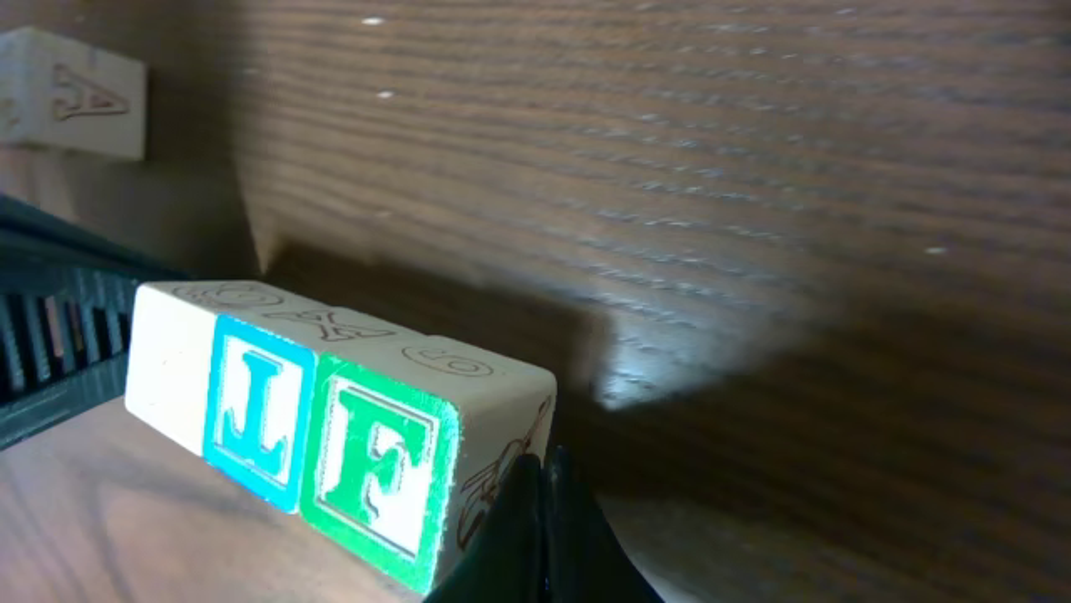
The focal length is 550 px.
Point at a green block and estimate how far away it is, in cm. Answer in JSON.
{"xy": [385, 427], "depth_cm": 8.2}
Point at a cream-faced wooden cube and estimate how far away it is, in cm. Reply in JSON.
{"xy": [72, 86], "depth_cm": 15.2}
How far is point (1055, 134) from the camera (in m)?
0.066
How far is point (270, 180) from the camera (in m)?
0.140
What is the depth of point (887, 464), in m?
0.075
